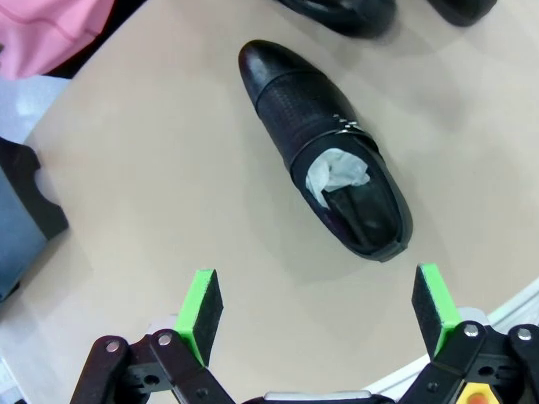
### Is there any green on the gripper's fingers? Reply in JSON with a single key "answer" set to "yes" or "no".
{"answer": "yes"}

### i need the depth for the object at (327, 165)
32.2 cm

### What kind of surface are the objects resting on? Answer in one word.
Table

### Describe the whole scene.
A black shoe with crumpled white paper inside lies on a pale beige surface, with other black items partly visible at the top edge. Two gripper fingers with green and black tips reach in from the bottom. Something pink is at the upper left, and a blue-grey and black object is at the left edge.

